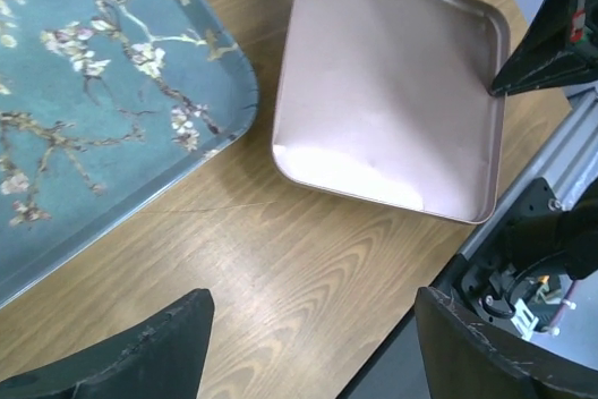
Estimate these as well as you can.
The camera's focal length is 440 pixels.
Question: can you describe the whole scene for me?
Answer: a wood-grain table holds a teal tray with a blossoming branch pattern and a plain pinkish metallic tray. two dark gripper fingers come in from the bottom edge, and another dark gripper-like part is at the top right by the plain tray. past the edge of the table there's some metal framing and black hardware with wires.

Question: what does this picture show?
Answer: it's a view past two dark gripper fingers of a wooden table with a floral teal tray and a plain pinkish tray on it.

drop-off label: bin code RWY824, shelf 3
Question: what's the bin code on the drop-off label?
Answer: the bin code is RWY824.

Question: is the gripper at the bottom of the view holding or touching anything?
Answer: no, its two fingers are open with nothing between them.

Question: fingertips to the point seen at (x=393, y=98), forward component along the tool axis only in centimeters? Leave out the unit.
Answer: 21.3

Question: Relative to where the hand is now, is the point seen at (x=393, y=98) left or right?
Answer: right

